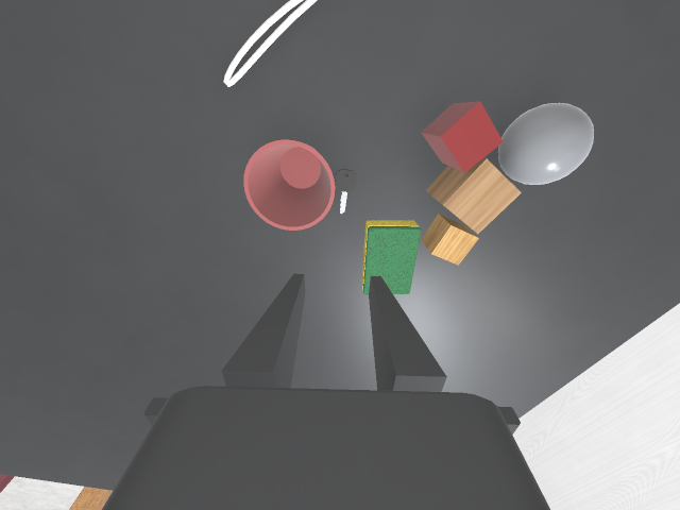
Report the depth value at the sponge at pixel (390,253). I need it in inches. 11.4 inches
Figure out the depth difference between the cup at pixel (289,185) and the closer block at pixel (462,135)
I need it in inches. 2.3 inches
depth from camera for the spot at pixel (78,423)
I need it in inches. 18.2 inches
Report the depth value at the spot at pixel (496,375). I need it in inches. 17.2 inches
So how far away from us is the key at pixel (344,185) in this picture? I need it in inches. 10.7 inches
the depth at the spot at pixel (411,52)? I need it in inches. 8.8 inches
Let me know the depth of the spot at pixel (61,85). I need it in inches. 8.9 inches
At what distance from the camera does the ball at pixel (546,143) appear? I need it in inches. 8.0 inches
